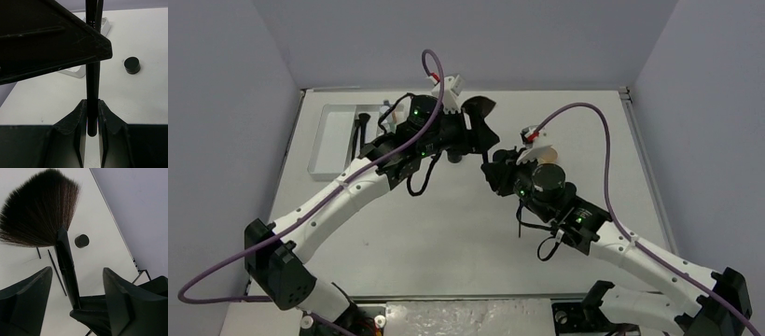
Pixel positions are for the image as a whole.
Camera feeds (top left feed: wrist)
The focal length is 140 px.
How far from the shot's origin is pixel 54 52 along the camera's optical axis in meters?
0.09

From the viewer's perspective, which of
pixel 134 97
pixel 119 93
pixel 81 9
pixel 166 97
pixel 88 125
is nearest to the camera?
pixel 88 125

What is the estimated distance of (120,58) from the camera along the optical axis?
0.47 m

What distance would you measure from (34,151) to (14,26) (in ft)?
0.25

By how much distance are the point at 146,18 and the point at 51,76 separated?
1.447ft

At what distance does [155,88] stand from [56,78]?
375 mm

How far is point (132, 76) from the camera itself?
0.42 metres

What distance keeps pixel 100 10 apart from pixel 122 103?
310mm

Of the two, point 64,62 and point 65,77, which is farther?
point 65,77

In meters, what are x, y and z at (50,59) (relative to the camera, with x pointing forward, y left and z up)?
(0.090, 0.021, 0.016)

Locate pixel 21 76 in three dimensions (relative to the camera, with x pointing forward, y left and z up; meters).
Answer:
(0.088, 0.039, 0.005)

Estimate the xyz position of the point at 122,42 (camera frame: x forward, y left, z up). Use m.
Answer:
(0.499, -0.144, 0.154)

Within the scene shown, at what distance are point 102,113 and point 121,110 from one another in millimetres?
303

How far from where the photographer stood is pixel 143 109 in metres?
0.36

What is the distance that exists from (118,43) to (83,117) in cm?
46.3

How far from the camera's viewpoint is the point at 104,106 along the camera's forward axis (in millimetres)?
116

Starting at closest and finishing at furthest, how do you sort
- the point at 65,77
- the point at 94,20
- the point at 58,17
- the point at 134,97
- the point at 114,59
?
the point at 58,17 → the point at 94,20 → the point at 134,97 → the point at 114,59 → the point at 65,77

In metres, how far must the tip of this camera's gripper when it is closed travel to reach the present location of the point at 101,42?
0.07

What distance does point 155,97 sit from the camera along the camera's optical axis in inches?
14.06

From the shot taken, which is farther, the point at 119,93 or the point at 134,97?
the point at 119,93

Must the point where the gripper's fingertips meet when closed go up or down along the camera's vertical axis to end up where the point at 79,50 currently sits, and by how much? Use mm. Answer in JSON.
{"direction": "up", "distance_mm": 42}

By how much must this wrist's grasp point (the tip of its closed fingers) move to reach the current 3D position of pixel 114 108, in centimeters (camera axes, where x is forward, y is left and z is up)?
(24.8, -8.1, -5.0)

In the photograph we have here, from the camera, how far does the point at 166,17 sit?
46.0cm

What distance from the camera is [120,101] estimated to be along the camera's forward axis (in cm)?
39.8

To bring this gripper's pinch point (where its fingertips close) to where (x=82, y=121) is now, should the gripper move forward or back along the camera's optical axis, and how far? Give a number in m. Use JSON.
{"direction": "back", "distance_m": 0.059}

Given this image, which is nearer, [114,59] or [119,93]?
[119,93]

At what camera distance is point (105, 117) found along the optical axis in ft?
0.30
